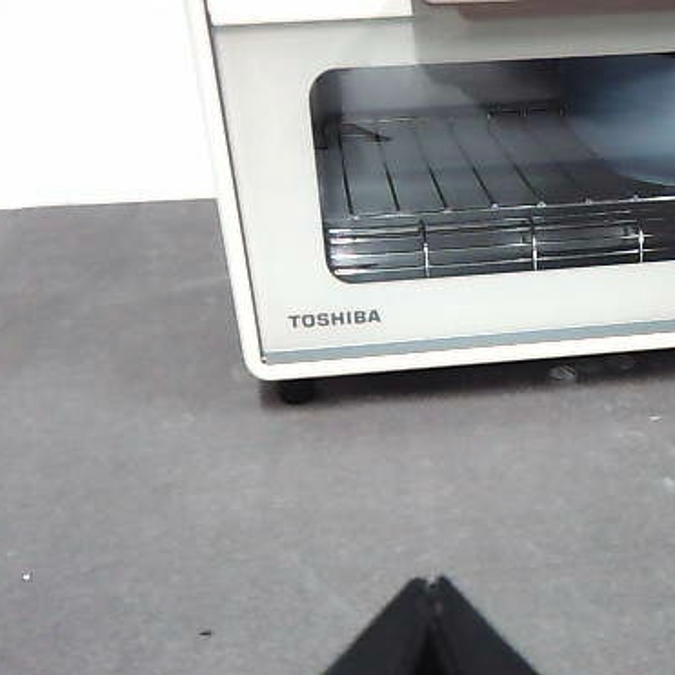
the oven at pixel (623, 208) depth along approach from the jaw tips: 27.1 cm
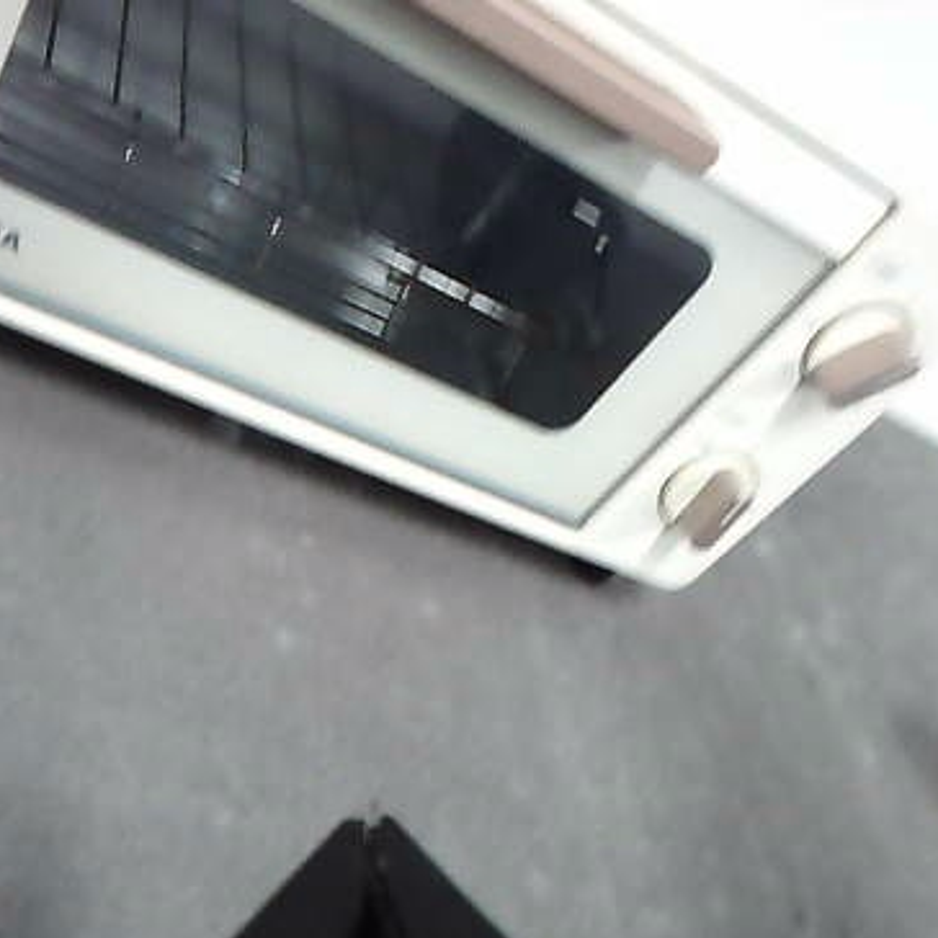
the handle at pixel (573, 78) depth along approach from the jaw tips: 23.4 cm
